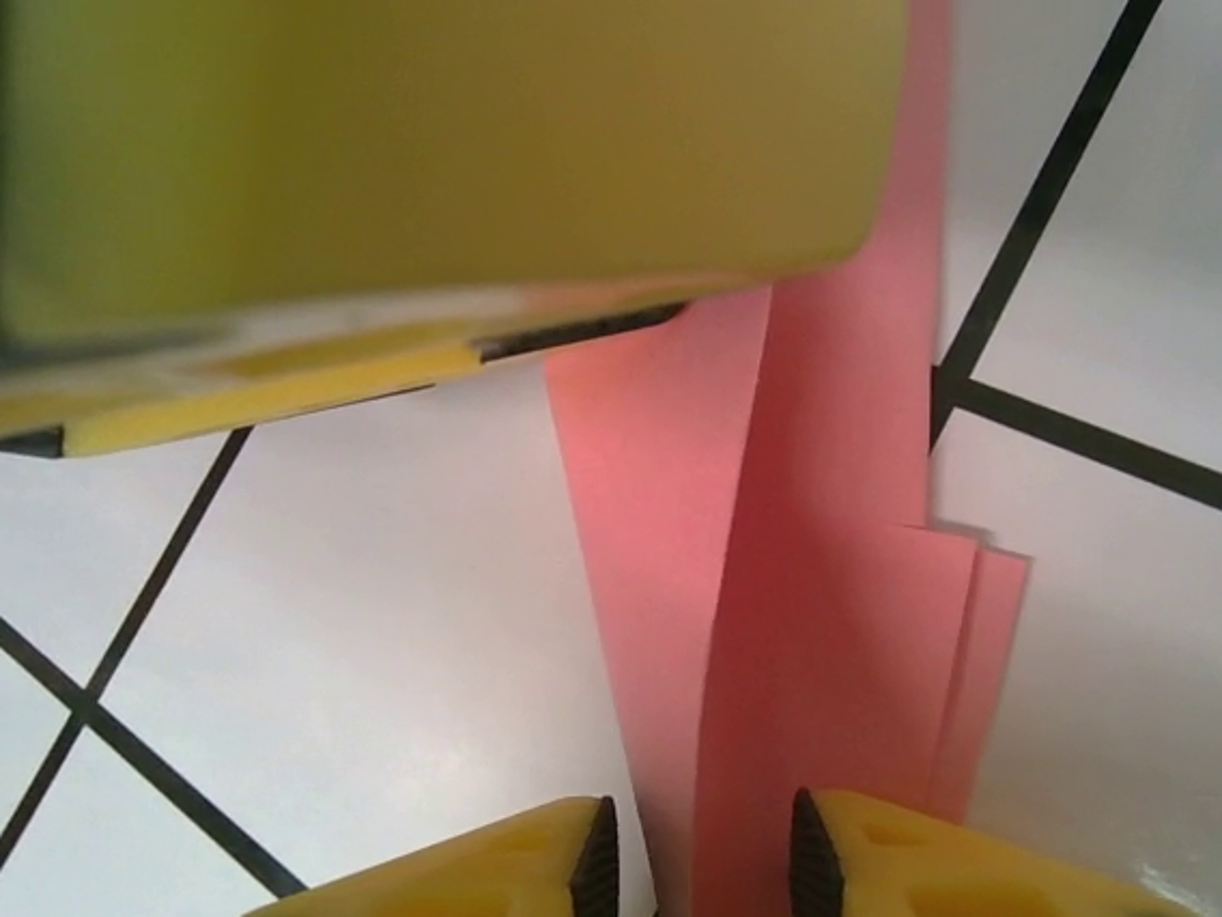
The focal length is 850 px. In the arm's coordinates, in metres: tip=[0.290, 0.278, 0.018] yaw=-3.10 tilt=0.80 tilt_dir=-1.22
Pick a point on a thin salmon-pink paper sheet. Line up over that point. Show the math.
Thin salmon-pink paper sheet: at (801, 636)
Spot straight below the gripper: (716, 837)
Error right in the picture ≈ 0.011 m
Error up in the picture ≈ 0.023 m
Picture right, in the arm's axes = (cos(yaw), sin(yaw)) = (cos(-3.10), sin(-3.10)) = (-0.999, -0.042)
Picture up, in the arm's axes = (-sin(yaw), cos(yaw)) = (0.042, -0.999)
Move = error right · picture right + error up · picture up = 0.011 · (-0.999, -0.042) + 0.023 · (0.042, -0.999) = (-0.010, -0.023) m
New position = tip + move = (0.290, 0.278) + (-0.010, -0.023) = (0.280, 0.255) m
Length of the move = √((-0.010)² + (-0.023)²) = 0.025 m
Lined up before moving (within 0.02 m)? 0.025 ≥ 0.02, so no
